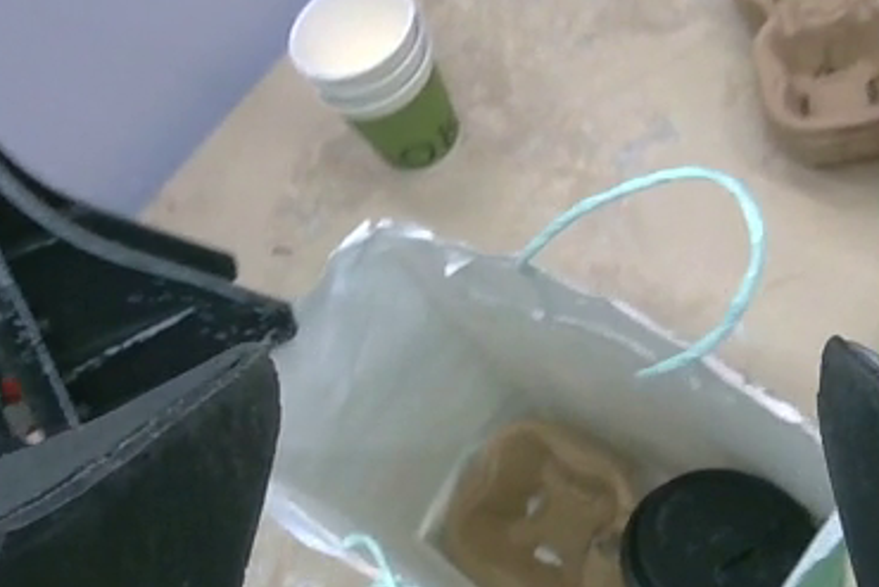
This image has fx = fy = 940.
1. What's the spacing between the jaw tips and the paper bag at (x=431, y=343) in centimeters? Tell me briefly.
From the fingertips, the distance to the paper bag at (x=431, y=343) comes to 31.1cm.
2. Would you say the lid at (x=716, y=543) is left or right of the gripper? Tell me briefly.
The side of the gripper that the lid at (x=716, y=543) is on is the right.
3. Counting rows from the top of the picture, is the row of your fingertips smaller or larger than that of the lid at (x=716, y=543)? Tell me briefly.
The row number is smaller for the fingertips.
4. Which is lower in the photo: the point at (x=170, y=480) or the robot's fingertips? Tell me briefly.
The point at (x=170, y=480) is lower in the photo.
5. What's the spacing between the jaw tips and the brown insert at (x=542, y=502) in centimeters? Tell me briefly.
From the end effector fingertips to the brown insert at (x=542, y=502) it is 42.4cm.
